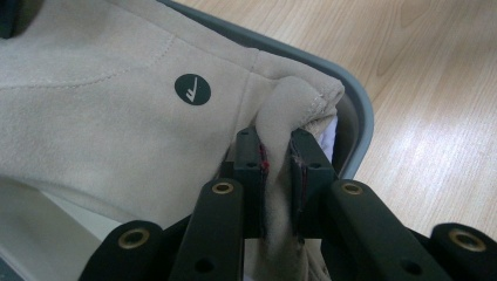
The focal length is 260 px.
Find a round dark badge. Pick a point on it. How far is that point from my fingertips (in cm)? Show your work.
Where the fingertips would meet: at (270, 157), depth ≈ 11.4 cm
Round dark badge: at (192, 88), depth ≈ 16.0 cm
Ahead = object depth - fingertip depth = 16.0 - 11.4 = 4.6 cm
Right of the fingertips ≈ -4.5 cm
Down from the fingertips ≈ -4.0 cm
Straight-line distance = sqrt(ahead^2 + right^2 + down^2) = sqrt(4.6^2 + (-4.5)^2 + (-4.0)^2) = 7.6 cm
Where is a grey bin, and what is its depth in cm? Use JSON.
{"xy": [356, 120], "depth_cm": 12.9}
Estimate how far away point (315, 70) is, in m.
0.137
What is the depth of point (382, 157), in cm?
20.7
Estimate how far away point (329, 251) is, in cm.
7.4
